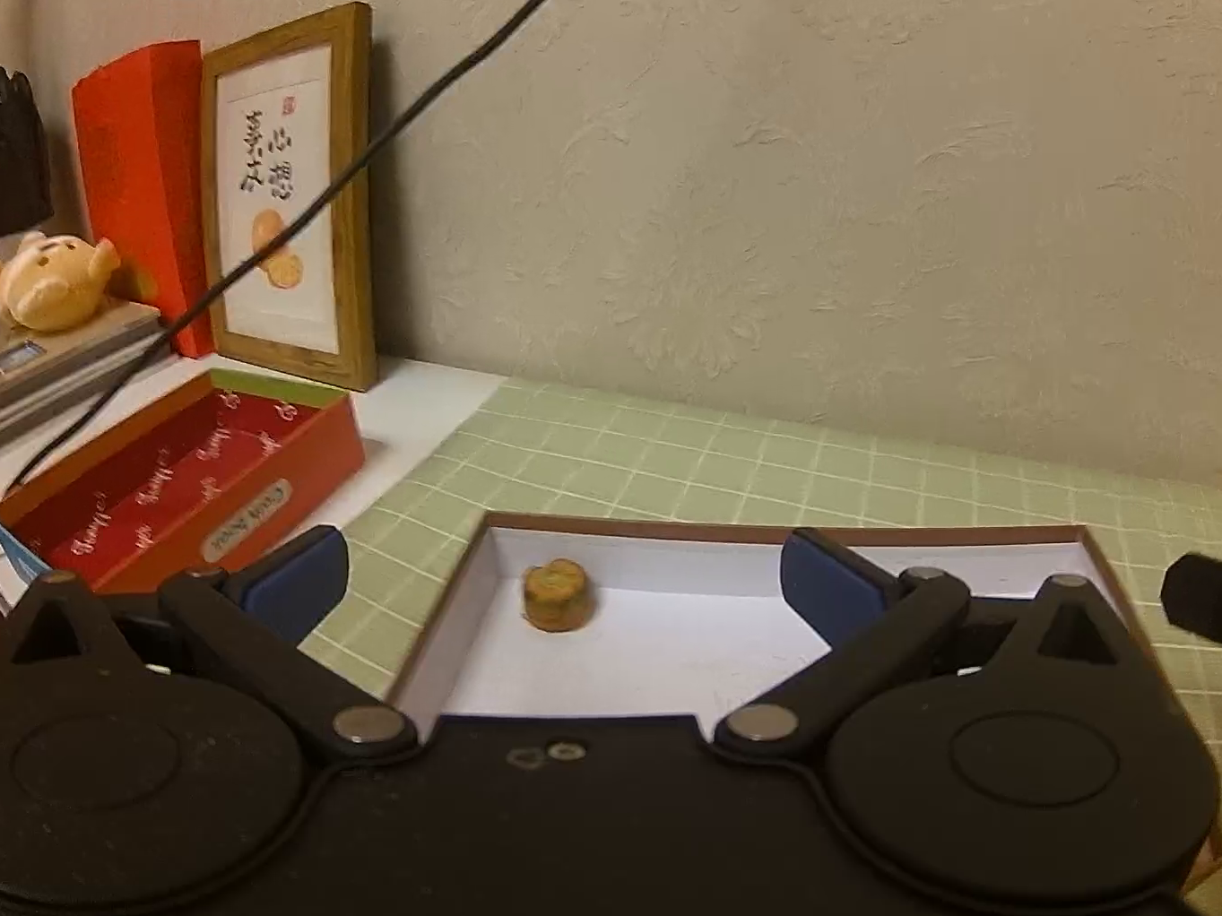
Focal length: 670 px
In a depth visualization where nearer surfaces are drawn brighter, which would appear brighter, the small tan round fruit @ 556,589 or the plush toy @ 47,286?
The small tan round fruit.
In top-left-origin pixel coordinates, would checking whether the y of the small tan round fruit @ 556,589 is below the y of the plush toy @ 47,286 numerically return true?
No.
If a robot correctly reported which side of the plush toy @ 47,286 the small tan round fruit @ 556,589 is on, what did it report, right or left?
Right.
Viewing this photo on a small screen that starts at the top and scrolls down, which of the small tan round fruit @ 556,589 or the plush toy @ 47,286 comes into view last?
The small tan round fruit.
Suppose a robot labels objects in order along a horizontal pass, and the plush toy @ 47,286 gets an earlier label than the small tan round fruit @ 556,589. Did it start at the right or left?
Left.
A vertical line starts at the photo's centre and slides sideways. To reach a side edge without ever crossing the red box @ 137,111, which way should it slide, left or right?
Right.
